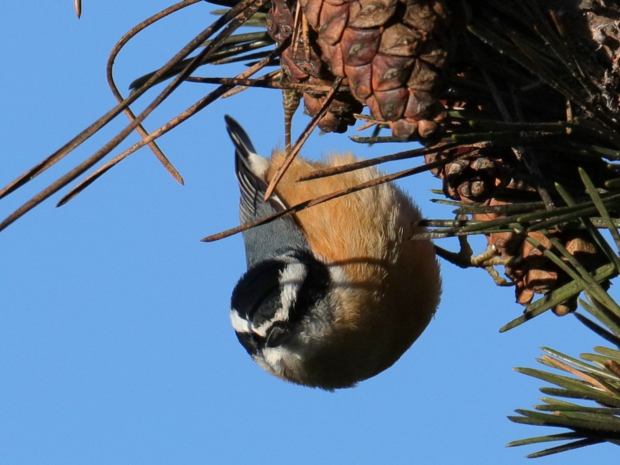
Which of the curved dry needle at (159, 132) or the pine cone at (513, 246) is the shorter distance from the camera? The curved dry needle.
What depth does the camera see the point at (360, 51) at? About 317 millimeters.
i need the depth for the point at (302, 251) About 548 millimeters.
